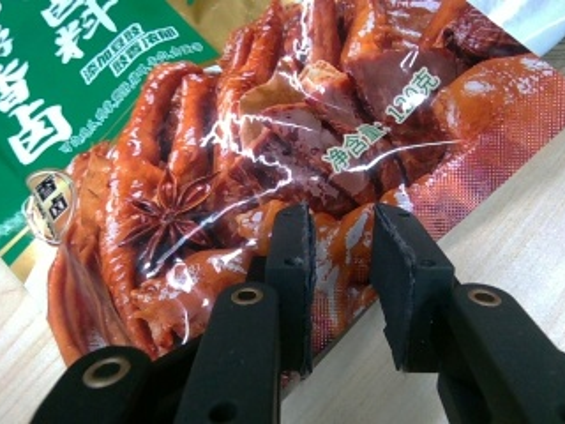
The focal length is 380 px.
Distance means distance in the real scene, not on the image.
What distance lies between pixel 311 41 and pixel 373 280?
73 mm

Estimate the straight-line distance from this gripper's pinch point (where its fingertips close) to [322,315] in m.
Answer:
0.030

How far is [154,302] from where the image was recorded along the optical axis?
0.111m

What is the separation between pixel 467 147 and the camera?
8.2 centimetres

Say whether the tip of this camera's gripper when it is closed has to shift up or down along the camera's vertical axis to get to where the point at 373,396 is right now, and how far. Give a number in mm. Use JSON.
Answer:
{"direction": "down", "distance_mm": 43}

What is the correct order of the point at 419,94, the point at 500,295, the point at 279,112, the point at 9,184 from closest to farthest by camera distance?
the point at 500,295
the point at 419,94
the point at 279,112
the point at 9,184

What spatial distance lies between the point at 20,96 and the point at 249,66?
0.089m

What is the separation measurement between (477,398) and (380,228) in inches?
1.45

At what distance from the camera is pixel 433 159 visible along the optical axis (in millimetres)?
85

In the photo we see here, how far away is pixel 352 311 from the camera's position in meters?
0.092

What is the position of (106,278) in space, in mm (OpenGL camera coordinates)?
(-52, -20, -118)

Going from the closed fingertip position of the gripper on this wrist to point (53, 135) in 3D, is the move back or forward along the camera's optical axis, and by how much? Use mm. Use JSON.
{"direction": "forward", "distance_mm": 24}

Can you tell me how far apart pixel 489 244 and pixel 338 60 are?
0.070 m

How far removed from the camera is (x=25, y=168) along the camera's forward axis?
13.6 cm

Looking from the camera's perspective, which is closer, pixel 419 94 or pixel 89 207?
pixel 419 94

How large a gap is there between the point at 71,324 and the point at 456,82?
12.8 centimetres

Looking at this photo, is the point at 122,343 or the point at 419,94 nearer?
the point at 419,94

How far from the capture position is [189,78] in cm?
12.6

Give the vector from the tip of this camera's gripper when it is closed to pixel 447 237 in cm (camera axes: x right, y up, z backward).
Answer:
(3.2, 0.0, 0.0)

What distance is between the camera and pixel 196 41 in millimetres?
131

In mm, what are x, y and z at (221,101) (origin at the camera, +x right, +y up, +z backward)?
(-18, 34, -119)

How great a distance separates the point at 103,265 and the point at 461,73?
11.2 cm

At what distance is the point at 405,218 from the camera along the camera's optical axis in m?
0.080

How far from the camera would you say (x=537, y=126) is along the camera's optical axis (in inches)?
3.11

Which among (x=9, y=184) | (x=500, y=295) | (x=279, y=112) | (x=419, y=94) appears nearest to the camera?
(x=500, y=295)

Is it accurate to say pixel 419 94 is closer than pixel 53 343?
Yes

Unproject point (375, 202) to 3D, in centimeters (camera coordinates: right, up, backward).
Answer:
(2.2, 0.2, -9.0)
